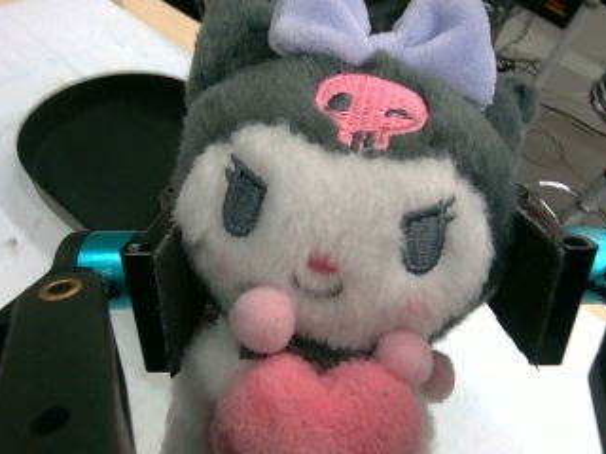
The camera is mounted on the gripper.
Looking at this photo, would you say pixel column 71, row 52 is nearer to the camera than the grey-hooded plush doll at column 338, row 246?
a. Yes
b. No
b. No
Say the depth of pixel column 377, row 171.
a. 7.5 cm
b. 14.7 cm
a. 7.5 cm
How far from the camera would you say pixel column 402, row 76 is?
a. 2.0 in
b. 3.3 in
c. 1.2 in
b. 3.3 in
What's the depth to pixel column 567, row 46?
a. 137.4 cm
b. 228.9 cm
a. 137.4 cm
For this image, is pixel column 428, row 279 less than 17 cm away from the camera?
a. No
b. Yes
b. Yes
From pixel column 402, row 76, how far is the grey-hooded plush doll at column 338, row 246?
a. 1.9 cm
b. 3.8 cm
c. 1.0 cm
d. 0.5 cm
b. 3.8 cm
